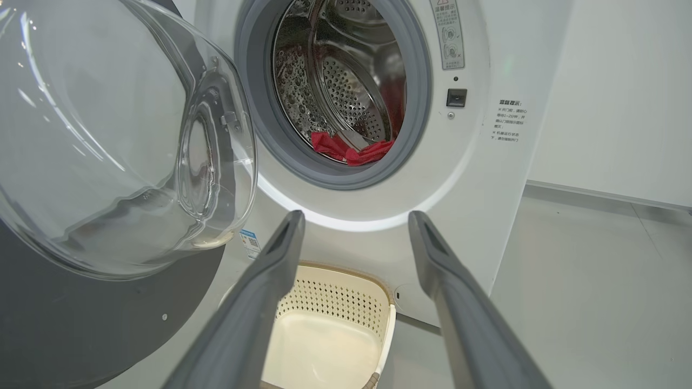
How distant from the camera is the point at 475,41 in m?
0.275

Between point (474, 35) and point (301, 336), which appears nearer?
point (474, 35)

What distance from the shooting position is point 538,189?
97.2 centimetres

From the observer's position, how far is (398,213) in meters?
0.437

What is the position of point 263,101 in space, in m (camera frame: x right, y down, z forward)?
(-0.153, -0.211, 0.485)

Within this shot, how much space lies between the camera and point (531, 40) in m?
0.246

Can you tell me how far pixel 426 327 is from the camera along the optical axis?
55.7 cm

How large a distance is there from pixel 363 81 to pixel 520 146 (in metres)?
0.538

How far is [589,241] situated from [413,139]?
28.45 inches

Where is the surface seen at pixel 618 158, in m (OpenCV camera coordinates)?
(0.782, -0.161, 0.715)

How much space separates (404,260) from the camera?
469 mm

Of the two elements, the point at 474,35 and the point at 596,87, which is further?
the point at 596,87

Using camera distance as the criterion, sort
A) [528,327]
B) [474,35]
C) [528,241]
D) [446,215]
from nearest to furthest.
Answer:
[474,35], [446,215], [528,327], [528,241]

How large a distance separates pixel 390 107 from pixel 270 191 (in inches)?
15.86

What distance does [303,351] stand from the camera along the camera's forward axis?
52.9 centimetres

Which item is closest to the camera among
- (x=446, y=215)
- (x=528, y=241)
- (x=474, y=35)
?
(x=474, y=35)

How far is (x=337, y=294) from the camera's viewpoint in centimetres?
55.5

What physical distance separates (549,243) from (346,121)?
68.5cm

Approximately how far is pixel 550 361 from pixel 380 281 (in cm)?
35.3

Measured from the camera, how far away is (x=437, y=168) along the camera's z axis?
0.370 meters

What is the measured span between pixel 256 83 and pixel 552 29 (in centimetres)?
42.1

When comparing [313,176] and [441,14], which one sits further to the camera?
[313,176]

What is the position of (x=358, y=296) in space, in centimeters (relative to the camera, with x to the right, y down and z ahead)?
(2.7, 16.7, 53.4)
